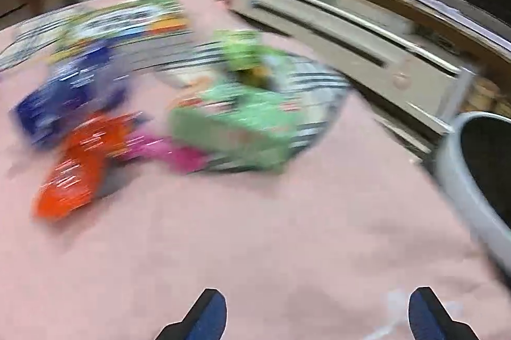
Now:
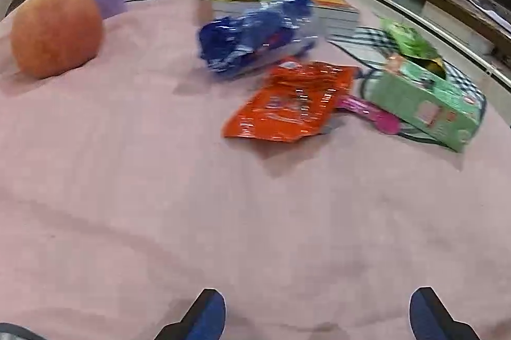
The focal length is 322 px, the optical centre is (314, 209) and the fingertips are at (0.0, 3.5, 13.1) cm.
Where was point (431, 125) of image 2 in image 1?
[235, 151]
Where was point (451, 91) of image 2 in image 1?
[266, 101]
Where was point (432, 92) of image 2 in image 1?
[230, 113]
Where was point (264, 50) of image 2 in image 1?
[67, 114]
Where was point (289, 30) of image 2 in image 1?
[82, 88]
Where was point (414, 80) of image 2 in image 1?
[214, 103]
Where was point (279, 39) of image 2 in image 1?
[80, 97]
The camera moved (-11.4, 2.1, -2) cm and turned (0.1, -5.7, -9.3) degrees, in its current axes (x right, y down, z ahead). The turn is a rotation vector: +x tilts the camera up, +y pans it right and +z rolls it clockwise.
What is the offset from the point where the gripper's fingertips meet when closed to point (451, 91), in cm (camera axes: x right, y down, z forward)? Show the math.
Same point in image 1: (266, 101)
Lens distortion: too large to triangulate
Depth by eye ~ 23.7 cm
Right of the camera ~ 11.4 cm
Down from the camera ~ -9.9 cm
Offset = (right, down, depth) - fingertips = (11.4, -9.9, 23.7) - (0.0, 3.5, 13.1) = (11.4, -13.4, 10.6) cm
Is that point where the fingertips would close? no
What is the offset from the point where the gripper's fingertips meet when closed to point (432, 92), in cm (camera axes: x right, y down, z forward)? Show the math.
Same point in image 1: (230, 113)
Lens distortion: too large to triangulate
Depth by eye ~ 22.4 cm
Right of the camera ~ 9.1 cm
Down from the camera ~ -9.0 cm
Offset = (right, down, depth) - fingertips = (9.1, -9.0, 22.4) - (0.0, 3.5, 13.1) = (9.1, -12.5, 9.3) cm
Is that point where the fingertips would close? no
